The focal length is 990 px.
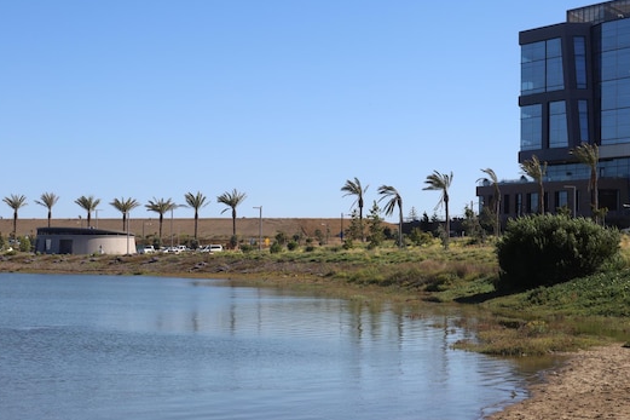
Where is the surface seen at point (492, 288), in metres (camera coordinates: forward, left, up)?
(54.07, -9.65, -4.27)

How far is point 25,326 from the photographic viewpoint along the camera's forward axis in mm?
41309

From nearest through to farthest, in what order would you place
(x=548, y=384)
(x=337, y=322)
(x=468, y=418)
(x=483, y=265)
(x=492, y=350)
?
(x=468, y=418), (x=548, y=384), (x=492, y=350), (x=337, y=322), (x=483, y=265)

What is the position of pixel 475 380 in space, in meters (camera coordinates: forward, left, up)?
(22.80, -3.69, -3.91)

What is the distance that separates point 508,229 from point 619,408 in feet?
113

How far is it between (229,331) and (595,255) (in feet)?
63.8

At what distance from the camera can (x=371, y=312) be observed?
47092 mm

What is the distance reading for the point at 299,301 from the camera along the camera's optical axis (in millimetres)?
56948

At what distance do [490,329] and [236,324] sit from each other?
1100 cm

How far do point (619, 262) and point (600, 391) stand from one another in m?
29.4

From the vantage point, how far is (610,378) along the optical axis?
2192 cm

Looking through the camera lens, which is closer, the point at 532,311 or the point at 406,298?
the point at 532,311

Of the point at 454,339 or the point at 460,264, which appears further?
the point at 460,264

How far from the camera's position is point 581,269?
157 ft

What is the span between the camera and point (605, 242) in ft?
159

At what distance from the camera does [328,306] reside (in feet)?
171

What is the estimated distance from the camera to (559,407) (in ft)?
59.4

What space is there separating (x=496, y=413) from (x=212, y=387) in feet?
22.6

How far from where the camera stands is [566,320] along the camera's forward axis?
38.0m

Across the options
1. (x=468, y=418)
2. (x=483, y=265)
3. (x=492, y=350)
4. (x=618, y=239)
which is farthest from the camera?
(x=483, y=265)

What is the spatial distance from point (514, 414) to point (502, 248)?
33.9 metres

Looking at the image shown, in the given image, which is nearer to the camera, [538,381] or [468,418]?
[468,418]

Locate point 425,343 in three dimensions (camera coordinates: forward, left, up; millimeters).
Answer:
(32015, -3543, -4284)
